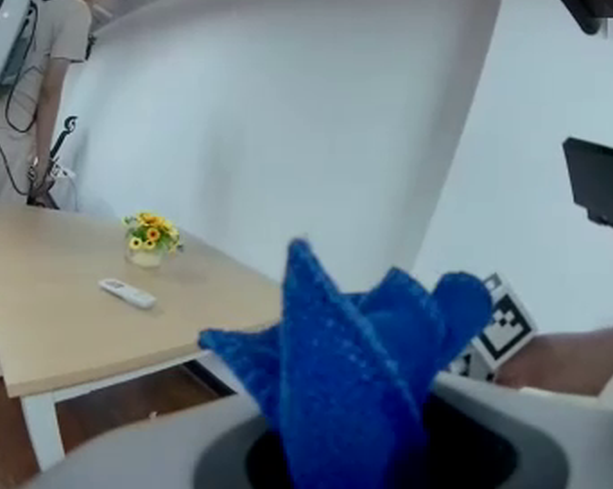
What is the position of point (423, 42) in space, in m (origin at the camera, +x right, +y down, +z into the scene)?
(0.463, -0.867, 0.909)

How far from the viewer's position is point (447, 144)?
35.09 inches

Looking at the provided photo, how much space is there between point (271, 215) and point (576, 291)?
3.996 ft

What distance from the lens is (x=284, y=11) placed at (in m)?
1.213

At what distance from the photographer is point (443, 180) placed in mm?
904

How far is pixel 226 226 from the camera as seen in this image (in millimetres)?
1353

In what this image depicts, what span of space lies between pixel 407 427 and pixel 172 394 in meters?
1.544

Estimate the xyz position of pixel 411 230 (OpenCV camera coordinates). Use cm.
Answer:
(39.1, -5.4, 95.9)

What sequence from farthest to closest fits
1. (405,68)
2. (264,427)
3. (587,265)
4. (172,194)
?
(172,194), (405,68), (587,265), (264,427)

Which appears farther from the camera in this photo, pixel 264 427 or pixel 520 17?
pixel 520 17

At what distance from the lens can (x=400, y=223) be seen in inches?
38.46

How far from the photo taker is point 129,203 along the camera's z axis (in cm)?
180.8

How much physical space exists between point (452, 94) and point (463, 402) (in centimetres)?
114.7

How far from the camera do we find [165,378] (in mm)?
1321

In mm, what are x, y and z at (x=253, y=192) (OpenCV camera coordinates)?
(-252, -244, 1277)

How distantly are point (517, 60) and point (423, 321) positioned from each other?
1.099m

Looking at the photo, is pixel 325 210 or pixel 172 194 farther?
pixel 172 194

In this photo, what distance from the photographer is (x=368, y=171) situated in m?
1.030

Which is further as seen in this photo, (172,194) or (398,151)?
(172,194)

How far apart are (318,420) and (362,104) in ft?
3.862

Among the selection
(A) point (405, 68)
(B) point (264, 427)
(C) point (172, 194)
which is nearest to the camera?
(B) point (264, 427)

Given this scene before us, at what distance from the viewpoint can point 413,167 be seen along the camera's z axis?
95.2 cm

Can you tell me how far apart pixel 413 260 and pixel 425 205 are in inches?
8.52
